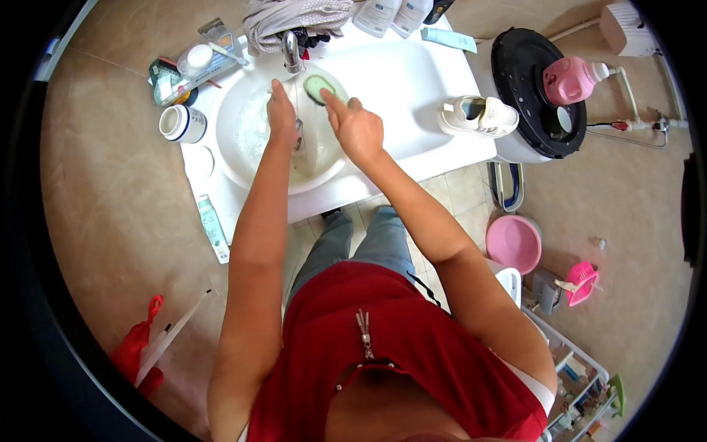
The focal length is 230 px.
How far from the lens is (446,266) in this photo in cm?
33.5

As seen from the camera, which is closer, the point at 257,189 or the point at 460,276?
the point at 460,276

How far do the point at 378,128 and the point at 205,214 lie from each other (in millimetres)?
449

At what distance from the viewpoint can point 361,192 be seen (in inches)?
20.62

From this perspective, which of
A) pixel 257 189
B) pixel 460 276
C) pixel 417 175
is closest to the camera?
pixel 460 276

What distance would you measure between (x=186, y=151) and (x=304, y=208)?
1.163 feet

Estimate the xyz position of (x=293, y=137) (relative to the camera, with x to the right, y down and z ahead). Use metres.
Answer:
(-0.111, -0.130, 0.389)

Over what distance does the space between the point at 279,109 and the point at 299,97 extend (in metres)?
0.053

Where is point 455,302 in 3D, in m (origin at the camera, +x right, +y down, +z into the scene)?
(0.141, 0.131, 0.274)

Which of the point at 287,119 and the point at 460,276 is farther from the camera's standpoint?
the point at 287,119

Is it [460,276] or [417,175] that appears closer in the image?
[460,276]

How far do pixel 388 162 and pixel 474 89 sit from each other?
0.390 meters

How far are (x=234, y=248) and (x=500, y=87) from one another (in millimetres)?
838

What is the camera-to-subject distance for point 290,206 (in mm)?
529

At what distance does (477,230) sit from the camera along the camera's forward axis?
147.4 cm

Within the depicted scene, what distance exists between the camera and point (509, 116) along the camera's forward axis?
0.456 metres

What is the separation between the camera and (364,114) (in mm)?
347

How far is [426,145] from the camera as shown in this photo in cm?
63.1

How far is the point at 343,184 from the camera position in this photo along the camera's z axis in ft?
1.742

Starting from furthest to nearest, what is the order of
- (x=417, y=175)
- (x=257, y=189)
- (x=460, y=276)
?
(x=417, y=175), (x=257, y=189), (x=460, y=276)

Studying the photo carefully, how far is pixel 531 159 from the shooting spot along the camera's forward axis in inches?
26.04

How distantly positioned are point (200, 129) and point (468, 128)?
2.120 feet

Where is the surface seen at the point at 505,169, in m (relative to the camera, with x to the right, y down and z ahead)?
(1.031, -0.272, 1.281)
